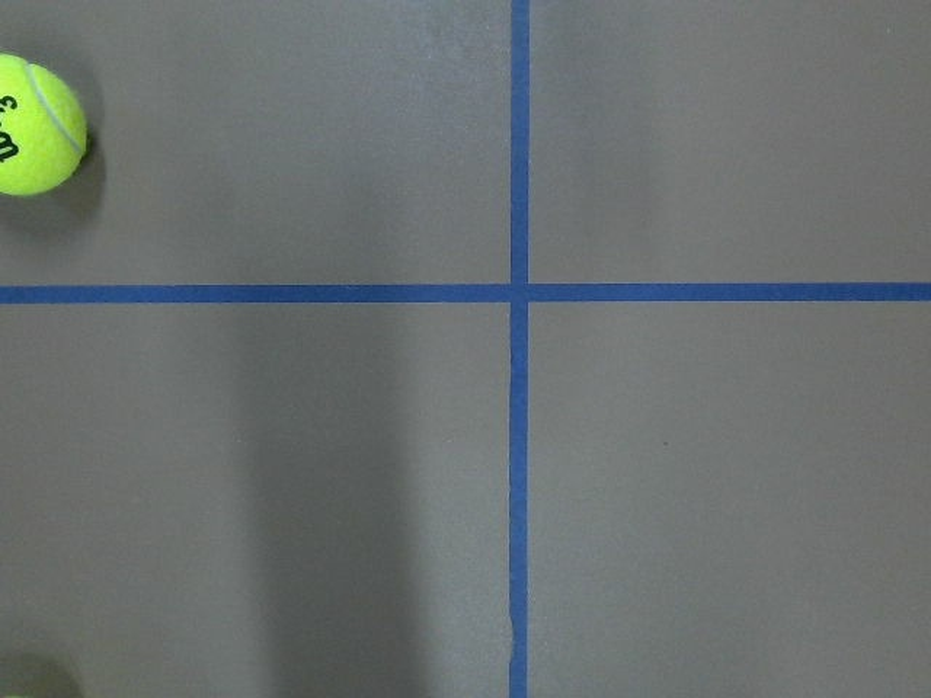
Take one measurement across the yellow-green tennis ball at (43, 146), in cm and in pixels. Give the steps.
Actual span ≈ 5.9 cm
Edge pixels: (43, 69), (43, 191)
Span in the image = 191 - 69 = 122 px
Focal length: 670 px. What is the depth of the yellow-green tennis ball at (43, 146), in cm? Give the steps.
Depth = focal length * actual span / span in the image = 670 * 5.9 / 122 = 32.4 cm
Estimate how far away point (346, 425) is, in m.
0.38
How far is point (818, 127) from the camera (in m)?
0.37
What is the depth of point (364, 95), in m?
0.37
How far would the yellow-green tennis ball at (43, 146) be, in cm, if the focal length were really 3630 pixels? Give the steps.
Depth = focal length * actual span / span in the image = 3630 * 5.9 / 122 = 175.5 cm
